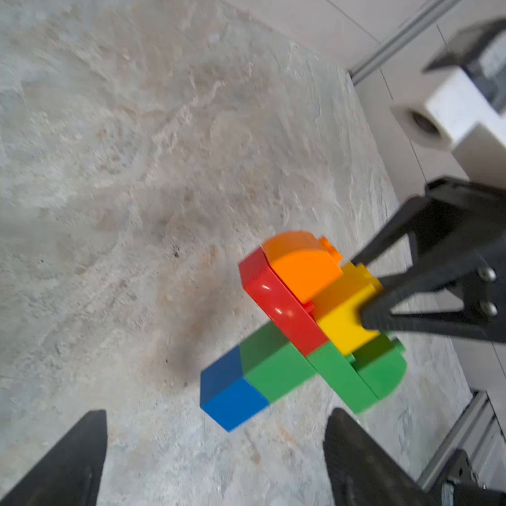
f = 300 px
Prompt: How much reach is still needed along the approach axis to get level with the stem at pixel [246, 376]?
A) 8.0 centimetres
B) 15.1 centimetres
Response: A) 8.0 centimetres

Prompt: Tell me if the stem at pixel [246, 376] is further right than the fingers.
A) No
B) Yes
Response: B) Yes

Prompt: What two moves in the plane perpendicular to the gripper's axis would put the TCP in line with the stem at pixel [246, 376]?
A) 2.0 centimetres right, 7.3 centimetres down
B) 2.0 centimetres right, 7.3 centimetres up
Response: A) 2.0 centimetres right, 7.3 centimetres down

